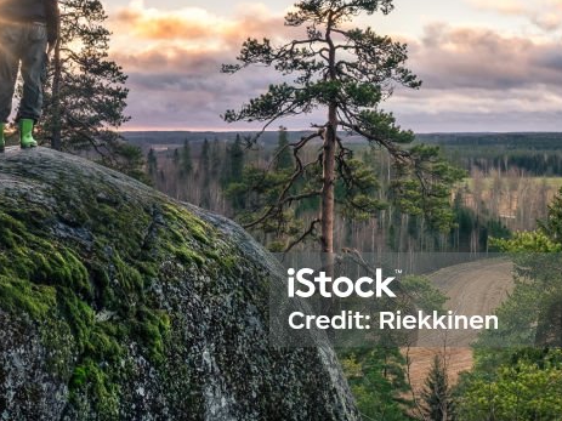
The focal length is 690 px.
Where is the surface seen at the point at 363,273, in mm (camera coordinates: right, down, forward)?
(2913, 2299, 26790)

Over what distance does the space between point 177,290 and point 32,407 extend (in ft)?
6.84

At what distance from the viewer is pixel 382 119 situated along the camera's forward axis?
64.2 ft

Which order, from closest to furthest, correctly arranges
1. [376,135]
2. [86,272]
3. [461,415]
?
[86,272], [376,135], [461,415]

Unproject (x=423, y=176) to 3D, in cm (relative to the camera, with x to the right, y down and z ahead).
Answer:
(388, -99, 2061)

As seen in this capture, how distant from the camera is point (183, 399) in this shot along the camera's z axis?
570cm

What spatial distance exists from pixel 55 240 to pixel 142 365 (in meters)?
1.30

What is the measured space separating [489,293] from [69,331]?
7522 centimetres

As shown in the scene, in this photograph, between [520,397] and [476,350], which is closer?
[520,397]

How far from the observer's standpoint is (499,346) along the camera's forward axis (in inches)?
1154

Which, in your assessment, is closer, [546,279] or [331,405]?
[331,405]

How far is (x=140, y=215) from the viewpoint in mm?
7044

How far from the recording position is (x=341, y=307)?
21.4m

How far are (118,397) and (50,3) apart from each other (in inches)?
226

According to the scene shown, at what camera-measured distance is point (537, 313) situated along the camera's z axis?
1049 inches

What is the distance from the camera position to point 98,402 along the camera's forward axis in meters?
5.02

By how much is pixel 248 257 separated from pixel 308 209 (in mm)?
69780

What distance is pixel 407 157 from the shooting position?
813 inches

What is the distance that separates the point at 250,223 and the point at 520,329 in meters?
11.9

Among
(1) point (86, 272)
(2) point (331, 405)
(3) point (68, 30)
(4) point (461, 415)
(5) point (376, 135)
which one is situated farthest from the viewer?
(4) point (461, 415)

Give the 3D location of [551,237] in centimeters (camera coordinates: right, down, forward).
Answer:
(1051, 100, 3027)

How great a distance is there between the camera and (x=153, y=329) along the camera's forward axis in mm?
5815

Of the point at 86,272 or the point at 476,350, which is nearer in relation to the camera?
the point at 86,272
